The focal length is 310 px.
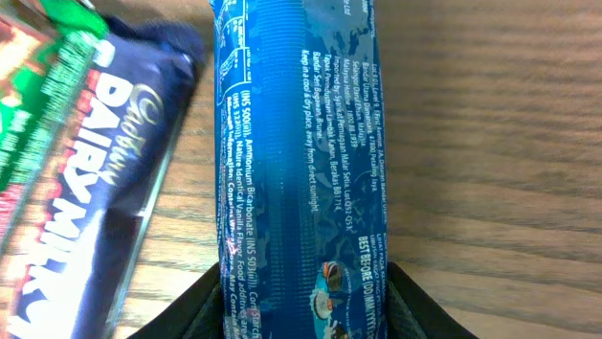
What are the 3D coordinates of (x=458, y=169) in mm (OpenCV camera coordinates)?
(57, 0, 111)

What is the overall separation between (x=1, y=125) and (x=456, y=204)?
15.6cm

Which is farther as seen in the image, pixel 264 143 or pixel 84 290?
pixel 84 290

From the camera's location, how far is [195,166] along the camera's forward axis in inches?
4.58

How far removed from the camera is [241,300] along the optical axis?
72 mm

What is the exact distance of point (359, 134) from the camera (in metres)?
0.078

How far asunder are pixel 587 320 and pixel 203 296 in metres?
0.131

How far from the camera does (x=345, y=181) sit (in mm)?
75

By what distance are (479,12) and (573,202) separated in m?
0.075

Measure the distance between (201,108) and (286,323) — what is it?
8.1cm

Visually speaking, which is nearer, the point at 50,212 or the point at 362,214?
the point at 362,214

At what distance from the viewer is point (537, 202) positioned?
109mm

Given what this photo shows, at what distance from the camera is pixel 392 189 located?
112mm

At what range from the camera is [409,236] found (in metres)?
0.112

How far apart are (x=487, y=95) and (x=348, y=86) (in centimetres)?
6.4

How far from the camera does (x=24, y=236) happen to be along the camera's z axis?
0.118m

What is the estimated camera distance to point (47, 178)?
0.115 meters

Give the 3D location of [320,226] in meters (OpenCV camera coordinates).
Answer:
(0.004, 0.013, 0.072)

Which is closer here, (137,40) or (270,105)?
(270,105)

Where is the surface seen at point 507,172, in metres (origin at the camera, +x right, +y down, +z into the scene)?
(0.074, 0.001, 0.110)

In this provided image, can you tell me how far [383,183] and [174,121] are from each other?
75 millimetres
